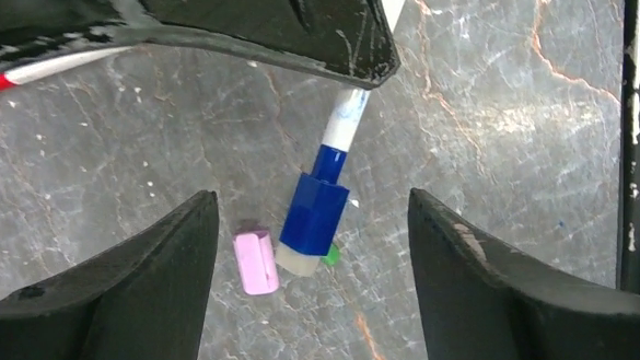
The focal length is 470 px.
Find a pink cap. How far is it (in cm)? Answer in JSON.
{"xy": [254, 241], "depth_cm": 29.1}
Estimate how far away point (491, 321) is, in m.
0.079
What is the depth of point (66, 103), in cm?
29.5
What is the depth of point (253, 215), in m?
0.305
